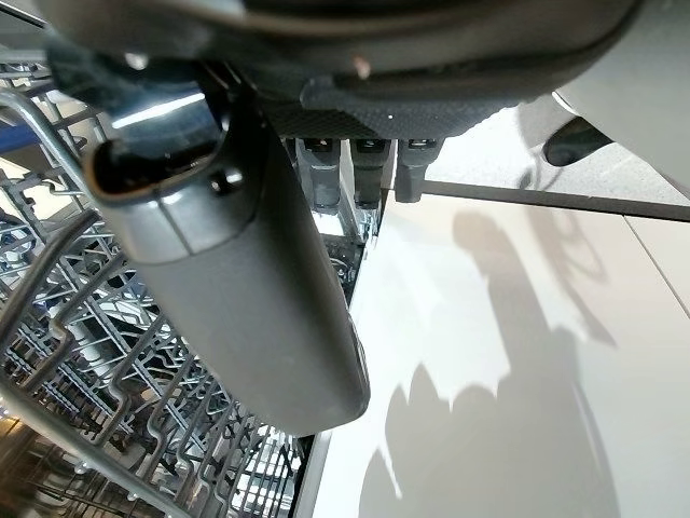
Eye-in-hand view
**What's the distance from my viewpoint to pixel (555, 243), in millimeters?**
611 millimeters

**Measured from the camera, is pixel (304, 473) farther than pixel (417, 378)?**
No

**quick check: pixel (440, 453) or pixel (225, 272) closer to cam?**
Pixel (225, 272)

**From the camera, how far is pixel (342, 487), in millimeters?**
313 millimeters

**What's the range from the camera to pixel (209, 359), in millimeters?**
66 millimeters

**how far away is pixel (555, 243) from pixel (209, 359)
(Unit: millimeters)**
690 millimeters

